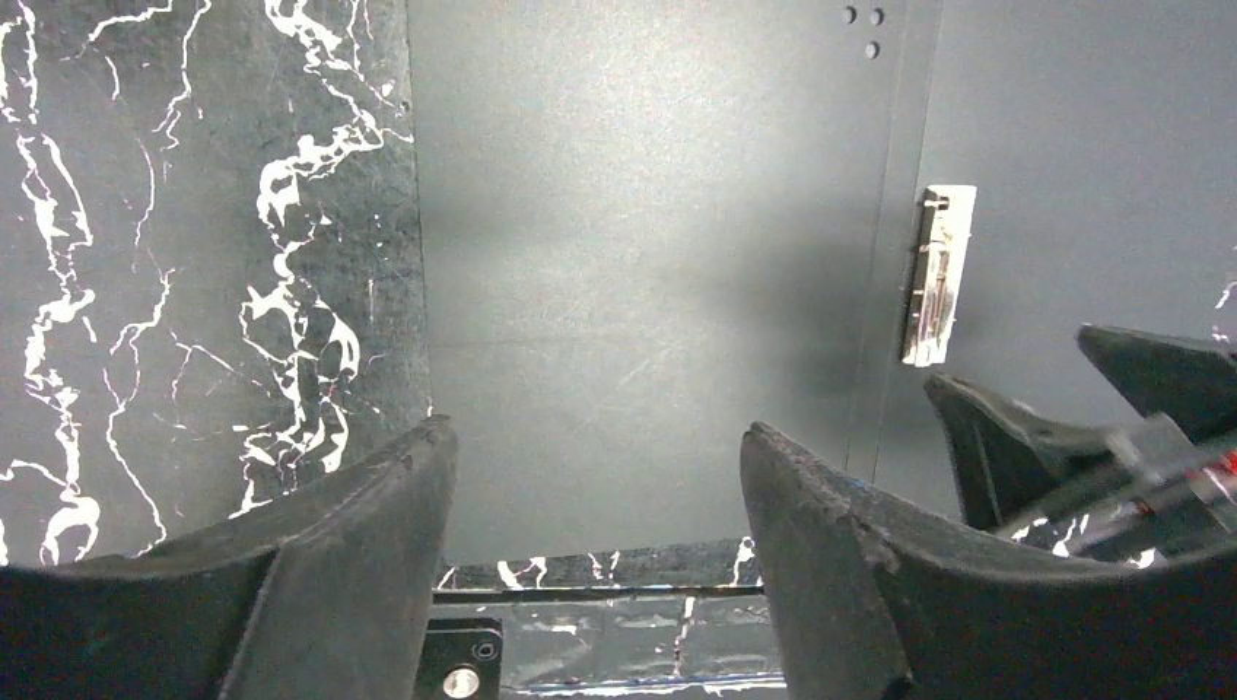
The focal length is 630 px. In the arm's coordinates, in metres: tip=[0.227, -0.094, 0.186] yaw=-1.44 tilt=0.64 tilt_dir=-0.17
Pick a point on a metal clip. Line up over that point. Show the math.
Metal clip: pixel (951, 197)
Spot straight below the gripper: (527, 300)
Gap right in the image: about 0.228 m
Gap up in the image: about 0.049 m
Image right, in the arm's axes = (cos(yaw), sin(yaw)) = (cos(-1.44), sin(-1.44)) = (0.130, -0.991)
Image up, in the arm's axes = (-sin(yaw), cos(yaw)) = (0.991, 0.130)
Move = gap right * image right + gap up * image up = 0.228 * (0.130, -0.991) + 0.049 * (0.991, 0.130) = (0.078, -0.220) m
New position = tip + move = (0.227, -0.094) + (0.078, -0.220) = (0.305, -0.314) m
Length of the move = sqrt(0.078^2 + (-0.220)^2) = 0.233 m
Lined up already (within 0.02 m)? 0.233 >= 0.02, so no
